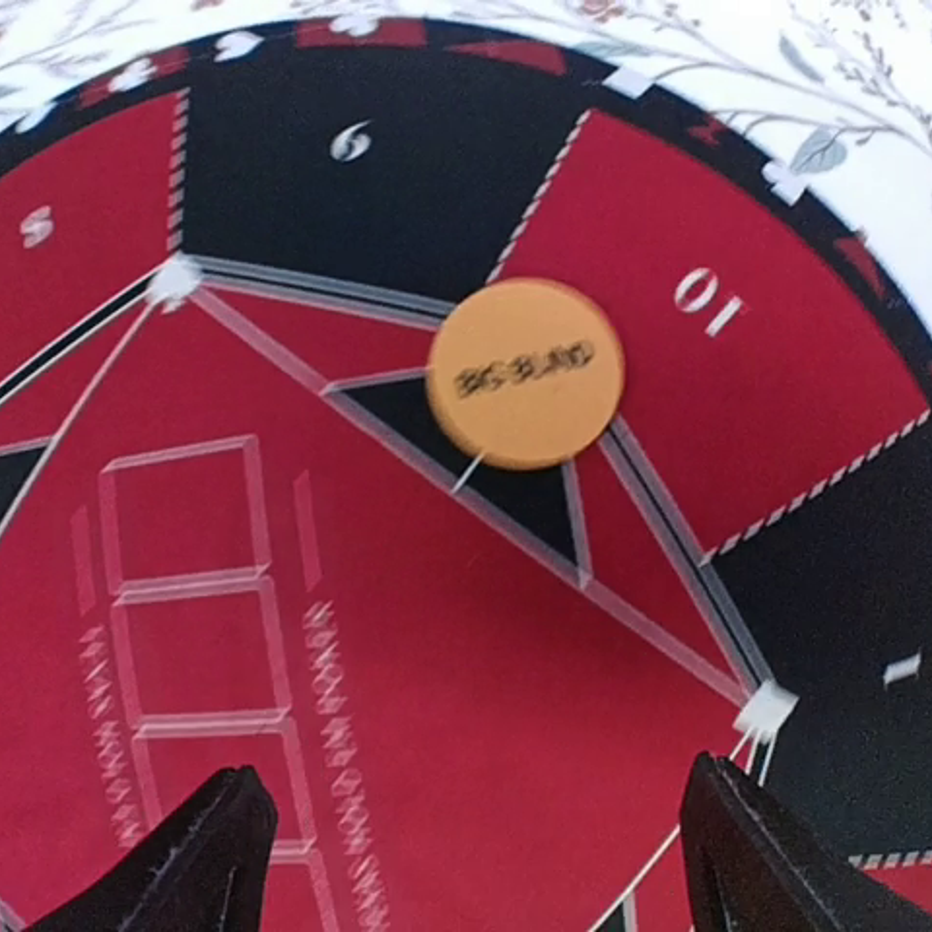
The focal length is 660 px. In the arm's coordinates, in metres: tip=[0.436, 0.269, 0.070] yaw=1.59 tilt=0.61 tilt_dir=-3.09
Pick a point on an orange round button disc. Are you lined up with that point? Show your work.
Orange round button disc: pixel (527, 360)
Spot straight below the gripper: (476, 716)
Offset right in the image ≈ 0.015 m
Offset up in the image ≈ 0.089 m
Image right, in the arm's axes = (cos(yaw), sin(yaw)) = (cos(1.59), sin(1.59)) = (-0.019, 1.000)
Image up, in the arm's axes = (-sin(yaw), cos(yaw)) = (-1.000, -0.019)
Move = offset right × image right + offset up × image up = 0.015 × (-0.019, 1.000) + 0.089 × (-1.000, -0.019) = (-0.089, 0.013) m
Target = tip + move = (0.436, 0.269) + (-0.089, 0.013) = (0.347, 0.282) m
Distance to move = √((-0.089)² + 0.013²) = 0.090 m
Lined up (within 0.02 m)? 0.090 ≥ 0.02, so no
